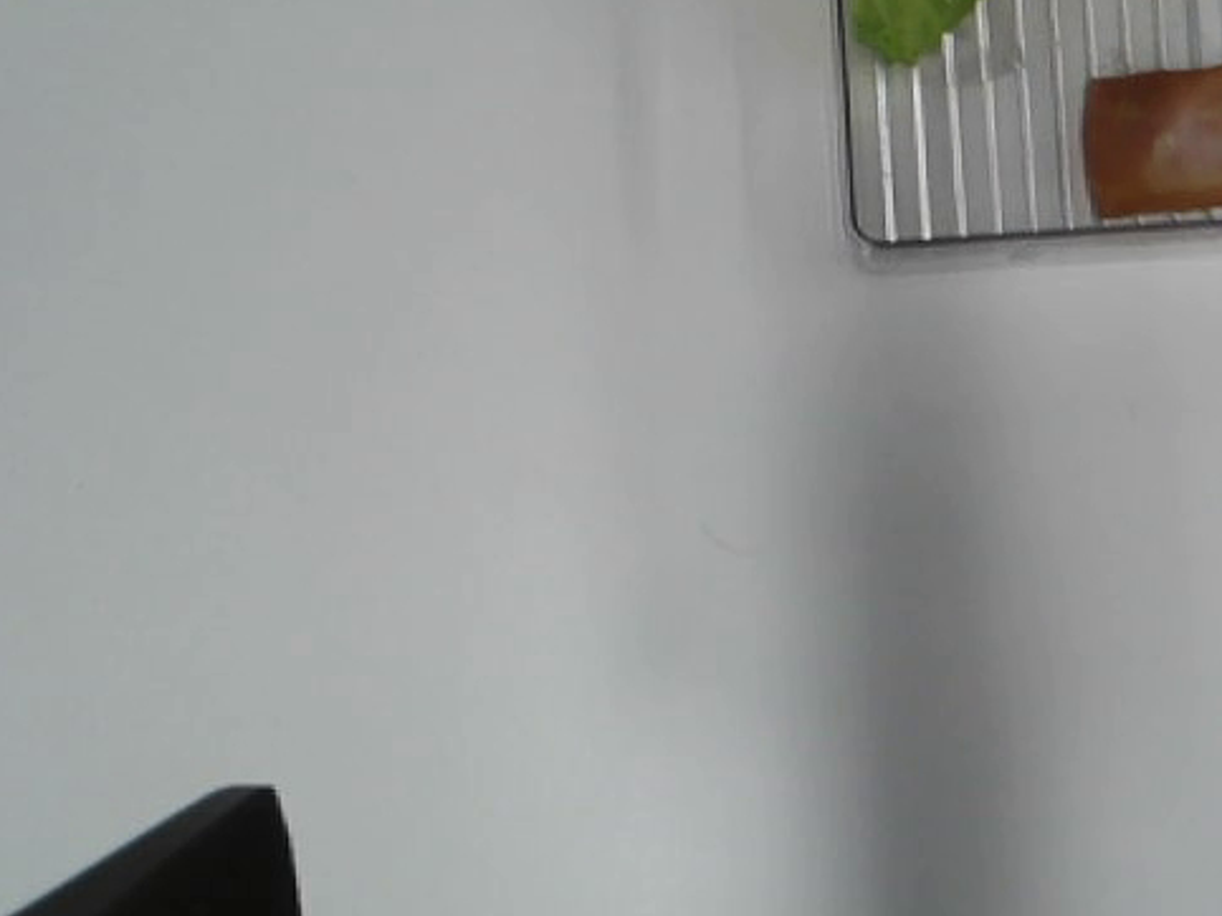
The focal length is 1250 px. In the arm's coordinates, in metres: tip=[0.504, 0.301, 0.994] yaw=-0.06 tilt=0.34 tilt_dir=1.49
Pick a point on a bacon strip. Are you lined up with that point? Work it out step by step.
Bacon strip: pixel (1177, 140)
Spot straight below the gripper: (767, 623)
Offset right in the picture ≈ 0.122 m
Offset up in the picture ≈ 0.150 m
Picture right, in the arm's axes = (cos(yaw), sin(yaw)) = (cos(-0.06), sin(-0.06)) = (0.998, -0.060)
Picture up, in the arm's axes = (-sin(yaw), cos(yaw)) = (0.060, 0.998)
Move = offset right * picture right + offset up * picture up = 0.122 * (0.998, -0.060) + 0.150 * (0.060, 0.998) = (0.131, 0.142) m
New position = tip + move = (0.504, 0.301) + (0.131, 0.142) = (0.635, 0.443) m
Distance to move = sqrt(0.131^2 + 0.142^2) = 0.193 m
Lined up (within 0.02 m)? 0.193 >= 0.02, so no
